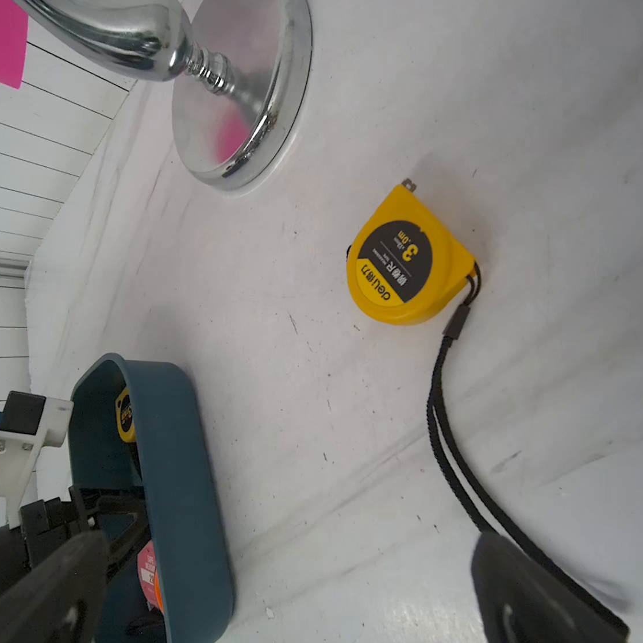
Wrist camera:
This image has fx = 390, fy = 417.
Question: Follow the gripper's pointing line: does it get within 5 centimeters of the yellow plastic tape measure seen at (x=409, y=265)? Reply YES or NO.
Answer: NO

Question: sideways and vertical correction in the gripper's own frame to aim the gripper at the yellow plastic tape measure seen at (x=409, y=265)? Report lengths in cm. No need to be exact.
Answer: right 6 and up 3

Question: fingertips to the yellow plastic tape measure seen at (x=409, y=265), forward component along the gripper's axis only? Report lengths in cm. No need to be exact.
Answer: 12

